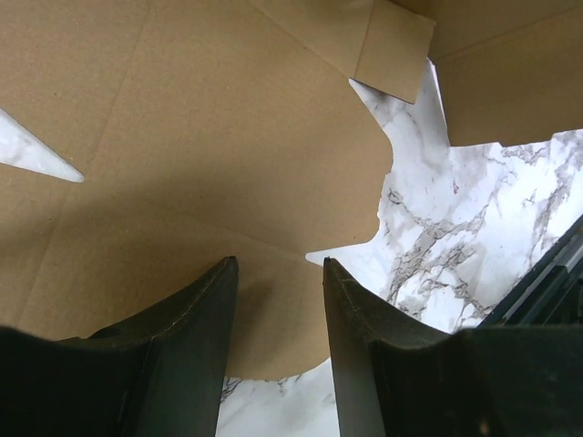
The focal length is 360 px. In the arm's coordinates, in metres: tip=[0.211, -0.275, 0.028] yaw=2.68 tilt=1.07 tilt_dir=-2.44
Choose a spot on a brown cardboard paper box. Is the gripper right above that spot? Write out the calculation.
Brown cardboard paper box: pixel (213, 123)
Going straight down, the gripper lands at: (259, 266)
Error right in the image ≈ -0.024 m
Error up in the image ≈ 0.060 m
Image right, in the arm's axes = (cos(yaw), sin(yaw)) = (cos(2.68), sin(2.68)) = (-0.895, 0.445)
Image up, in the arm's axes = (-sin(yaw), cos(yaw)) = (-0.445, -0.895)
Move = error right × image right + error up × image up = -0.024 × (-0.895, 0.445) + 0.060 × (-0.445, -0.895) = (-0.005, -0.064) m
Target = tip + move = (0.211, -0.275) + (-0.005, -0.064) = (0.206, -0.339) m
Distance to move = √((-0.005)² + (-0.064)²) = 0.064 m
Lined up (within 0.02 m)? 0.064 ≥ 0.02, so no
